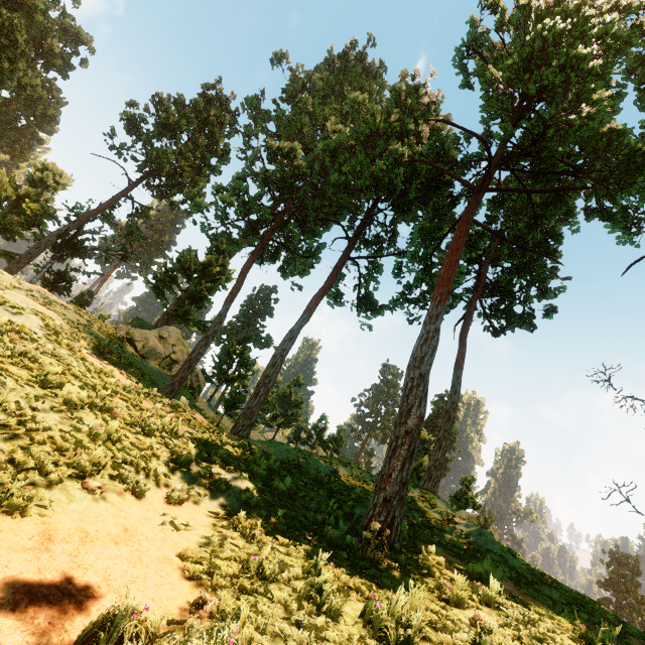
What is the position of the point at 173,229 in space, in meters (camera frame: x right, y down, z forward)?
(-31.40, -19.69, 68.12)

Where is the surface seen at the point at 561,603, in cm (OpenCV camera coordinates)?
(716, 839, 964)

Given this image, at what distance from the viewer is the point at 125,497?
592 centimetres

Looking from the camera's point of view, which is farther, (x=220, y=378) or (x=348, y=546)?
(x=220, y=378)

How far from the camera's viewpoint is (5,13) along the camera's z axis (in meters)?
34.1

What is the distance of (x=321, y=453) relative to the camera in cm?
4778

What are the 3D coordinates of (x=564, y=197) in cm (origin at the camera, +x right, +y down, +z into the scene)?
(1138, -589, 1514)

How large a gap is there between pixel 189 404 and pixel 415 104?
80.3ft

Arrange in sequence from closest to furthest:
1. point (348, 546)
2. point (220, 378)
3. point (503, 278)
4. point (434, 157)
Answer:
point (348, 546), point (434, 157), point (503, 278), point (220, 378)

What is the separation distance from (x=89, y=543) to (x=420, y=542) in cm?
908

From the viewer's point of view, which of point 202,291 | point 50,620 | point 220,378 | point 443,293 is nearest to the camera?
point 50,620

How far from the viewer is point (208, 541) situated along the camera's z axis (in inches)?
225

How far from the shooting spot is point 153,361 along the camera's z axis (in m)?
22.6

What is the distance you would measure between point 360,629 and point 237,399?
19.9m

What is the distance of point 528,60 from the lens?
15000mm

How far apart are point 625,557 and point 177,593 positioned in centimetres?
7220

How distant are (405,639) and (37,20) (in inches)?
2633

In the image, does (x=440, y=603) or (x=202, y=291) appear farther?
(x=202, y=291)

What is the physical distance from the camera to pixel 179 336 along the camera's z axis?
82.4ft

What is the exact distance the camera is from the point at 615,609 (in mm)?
45969

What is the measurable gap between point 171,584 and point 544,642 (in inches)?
222

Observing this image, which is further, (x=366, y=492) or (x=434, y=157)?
(x=434, y=157)

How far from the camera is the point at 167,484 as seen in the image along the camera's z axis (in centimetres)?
731
